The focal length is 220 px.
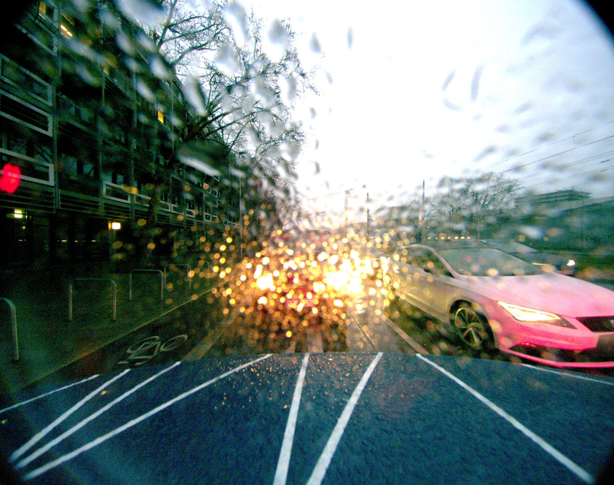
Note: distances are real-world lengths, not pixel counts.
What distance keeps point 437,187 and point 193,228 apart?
70220mm

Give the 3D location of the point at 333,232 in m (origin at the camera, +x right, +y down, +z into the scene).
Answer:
(7.89, -3.87, 68.21)

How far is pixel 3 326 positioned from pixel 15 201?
10437 millimetres

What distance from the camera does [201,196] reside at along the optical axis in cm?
2994

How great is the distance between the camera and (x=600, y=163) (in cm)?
1423

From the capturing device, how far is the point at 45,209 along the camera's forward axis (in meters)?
10.6

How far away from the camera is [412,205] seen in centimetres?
6722

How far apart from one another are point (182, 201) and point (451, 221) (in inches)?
2625

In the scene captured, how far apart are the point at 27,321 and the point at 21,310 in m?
1.31

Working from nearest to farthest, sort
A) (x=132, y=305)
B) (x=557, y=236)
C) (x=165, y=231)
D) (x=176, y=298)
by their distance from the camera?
(x=132, y=305) < (x=176, y=298) < (x=165, y=231) < (x=557, y=236)

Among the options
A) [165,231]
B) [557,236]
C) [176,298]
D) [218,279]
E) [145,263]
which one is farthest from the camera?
[557,236]

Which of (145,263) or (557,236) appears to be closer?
(145,263)

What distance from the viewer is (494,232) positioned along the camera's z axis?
4794 cm

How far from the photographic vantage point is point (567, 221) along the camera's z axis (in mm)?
34021

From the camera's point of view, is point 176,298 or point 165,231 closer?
point 176,298

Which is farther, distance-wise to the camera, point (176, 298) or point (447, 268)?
point (176, 298)

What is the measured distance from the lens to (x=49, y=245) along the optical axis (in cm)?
1469

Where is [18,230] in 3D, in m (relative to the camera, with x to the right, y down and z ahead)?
(-19.57, -0.95, 14.55)

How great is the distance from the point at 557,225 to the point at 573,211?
3.04m

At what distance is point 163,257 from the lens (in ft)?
71.3

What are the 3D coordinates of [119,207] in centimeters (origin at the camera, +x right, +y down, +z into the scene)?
(-1319, -263, 1509)

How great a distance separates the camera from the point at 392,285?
5.18 meters

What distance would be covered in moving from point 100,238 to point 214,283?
59.8ft
